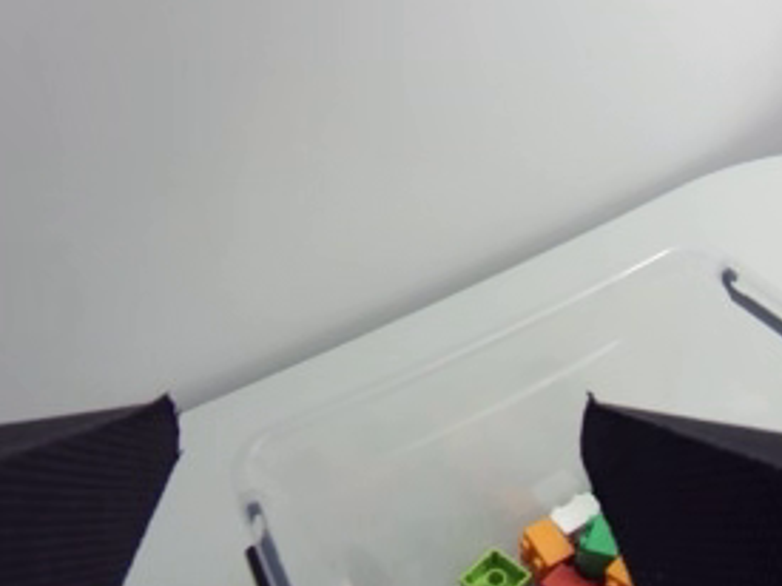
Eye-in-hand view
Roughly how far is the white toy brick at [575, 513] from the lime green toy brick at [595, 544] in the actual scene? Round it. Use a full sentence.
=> The white toy brick at [575, 513] and the lime green toy brick at [595, 544] sit about 5 cm from each other.
